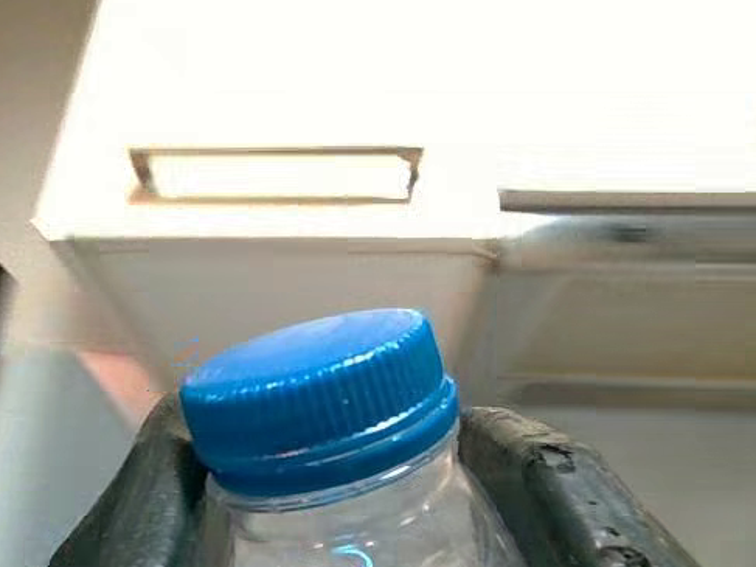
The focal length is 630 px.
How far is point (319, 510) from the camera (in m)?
0.07
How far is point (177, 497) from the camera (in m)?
0.07
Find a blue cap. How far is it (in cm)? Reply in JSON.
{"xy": [322, 382], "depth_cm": 6.5}
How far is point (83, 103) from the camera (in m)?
0.46
